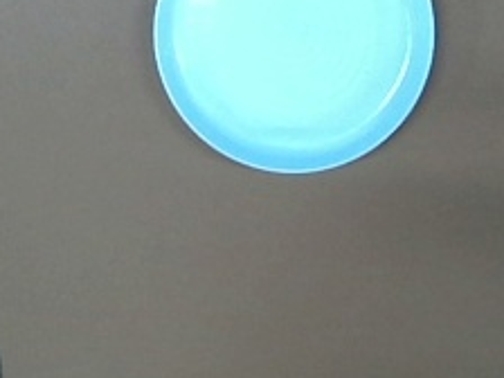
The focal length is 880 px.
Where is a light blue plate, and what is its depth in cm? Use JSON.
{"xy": [293, 5], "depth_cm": 59.0}
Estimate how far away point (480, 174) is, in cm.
60.5
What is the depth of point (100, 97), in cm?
59.9
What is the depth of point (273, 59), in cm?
59.2
